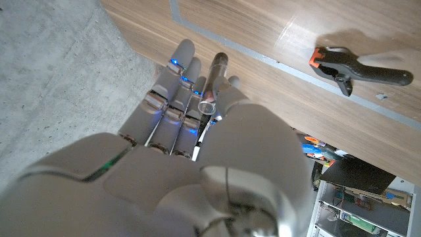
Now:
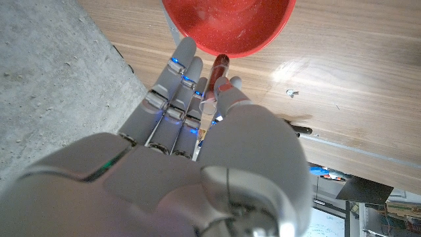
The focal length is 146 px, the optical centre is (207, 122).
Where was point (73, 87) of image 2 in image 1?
out of view
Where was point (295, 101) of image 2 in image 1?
out of view
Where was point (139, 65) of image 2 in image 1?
out of view
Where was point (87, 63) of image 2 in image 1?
out of view
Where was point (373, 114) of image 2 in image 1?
out of view
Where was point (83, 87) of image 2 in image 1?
out of view
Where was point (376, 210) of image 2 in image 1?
[333, 185]
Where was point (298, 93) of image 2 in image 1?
out of view
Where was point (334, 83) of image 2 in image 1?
out of view
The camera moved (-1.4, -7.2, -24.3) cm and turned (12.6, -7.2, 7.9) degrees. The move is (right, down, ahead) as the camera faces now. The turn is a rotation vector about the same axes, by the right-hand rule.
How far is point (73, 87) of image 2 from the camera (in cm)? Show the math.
Match in image 1: out of view, so can't triangulate
Depth: about 35.1 cm
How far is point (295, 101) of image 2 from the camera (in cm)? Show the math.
Match in image 1: out of view, so can't triangulate
Depth: about 36.4 cm
